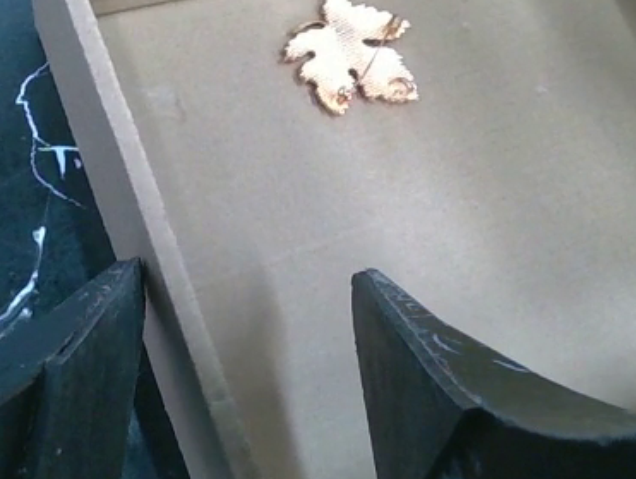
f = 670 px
depth reading for point (x=36, y=464): 76 millimeters
camera range to point (x=369, y=193): 214 millimeters
lens-to-point (x=156, y=200) distance: 130 millimeters
point (x=499, y=448) distance from lens: 68 millimeters
point (x=438, y=134) depth from viewpoint: 227 millimeters
estimated depth of point (x=86, y=394): 95 millimeters
point (x=86, y=394)–point (x=369, y=193) distance: 134 millimeters
estimated depth of point (x=607, y=270): 233 millimeters
